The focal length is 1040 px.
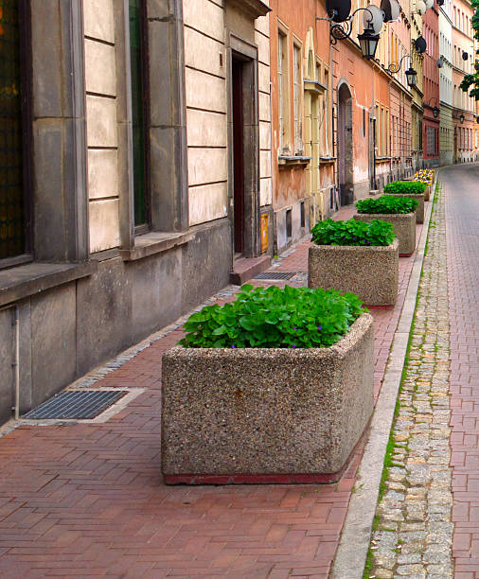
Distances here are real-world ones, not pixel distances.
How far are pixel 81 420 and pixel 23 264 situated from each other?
146cm

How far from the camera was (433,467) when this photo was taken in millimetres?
5461

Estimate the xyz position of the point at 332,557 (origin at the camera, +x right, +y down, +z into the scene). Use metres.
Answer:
(0.38, 1.08, 4.18)

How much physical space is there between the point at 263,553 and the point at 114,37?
559cm

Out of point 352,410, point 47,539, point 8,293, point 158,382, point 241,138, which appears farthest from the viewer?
point 241,138

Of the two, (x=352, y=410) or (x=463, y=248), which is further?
(x=463, y=248)

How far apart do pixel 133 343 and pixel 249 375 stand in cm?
411

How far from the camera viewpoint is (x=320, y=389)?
5016 millimetres

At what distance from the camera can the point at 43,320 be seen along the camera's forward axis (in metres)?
7.02

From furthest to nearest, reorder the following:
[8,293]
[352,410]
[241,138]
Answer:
[241,138]
[8,293]
[352,410]

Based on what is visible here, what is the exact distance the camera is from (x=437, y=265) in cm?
1545

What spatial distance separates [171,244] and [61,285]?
2.84 metres

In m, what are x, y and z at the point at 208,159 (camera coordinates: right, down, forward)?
(-0.36, -1.53, 12.23)

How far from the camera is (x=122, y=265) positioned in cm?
875

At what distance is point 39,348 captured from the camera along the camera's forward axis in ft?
22.8

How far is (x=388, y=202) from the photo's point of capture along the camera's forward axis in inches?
634

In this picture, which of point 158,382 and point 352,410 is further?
point 158,382

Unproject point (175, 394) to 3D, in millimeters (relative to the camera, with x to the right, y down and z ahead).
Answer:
(-313, 518, 5098)

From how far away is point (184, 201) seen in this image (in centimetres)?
1074

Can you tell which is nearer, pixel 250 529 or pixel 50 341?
pixel 250 529

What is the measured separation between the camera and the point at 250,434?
5086 mm

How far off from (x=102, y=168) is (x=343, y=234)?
3.57 metres

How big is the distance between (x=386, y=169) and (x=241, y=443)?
3925cm
